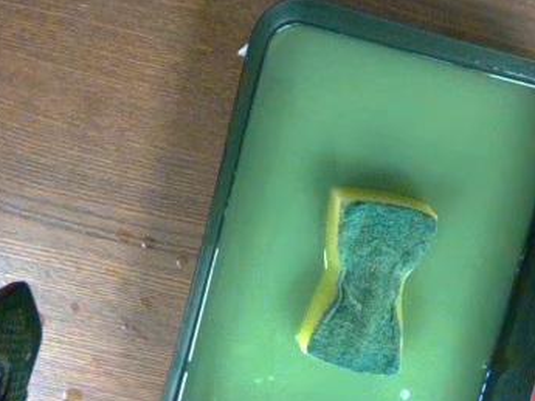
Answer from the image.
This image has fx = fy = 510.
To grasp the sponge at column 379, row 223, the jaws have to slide right.
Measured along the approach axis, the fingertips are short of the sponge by 145 millimetres.
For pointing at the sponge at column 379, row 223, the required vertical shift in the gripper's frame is down.
